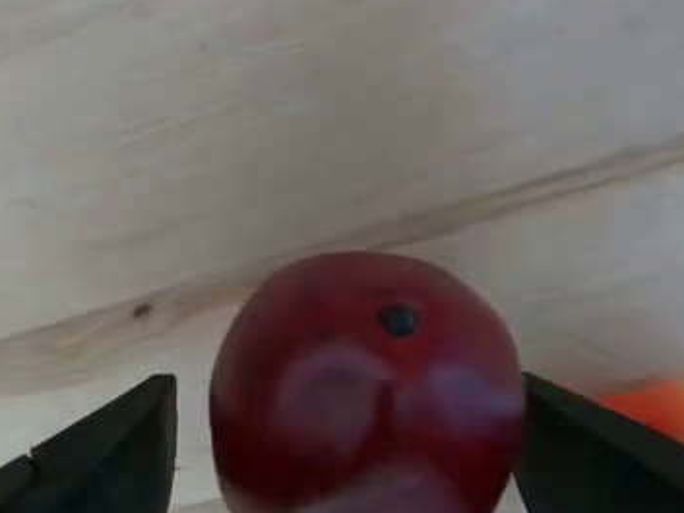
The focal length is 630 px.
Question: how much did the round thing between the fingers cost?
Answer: Can't tell from the photo

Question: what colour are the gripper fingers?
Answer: The gripper fingers are black.

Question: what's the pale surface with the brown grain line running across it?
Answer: Looks like a wooden surface

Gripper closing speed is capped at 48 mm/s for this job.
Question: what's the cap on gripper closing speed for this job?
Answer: The gripper closing speed is capped at 48 mm/s.

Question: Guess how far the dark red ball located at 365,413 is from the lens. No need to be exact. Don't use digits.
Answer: seven centimetres

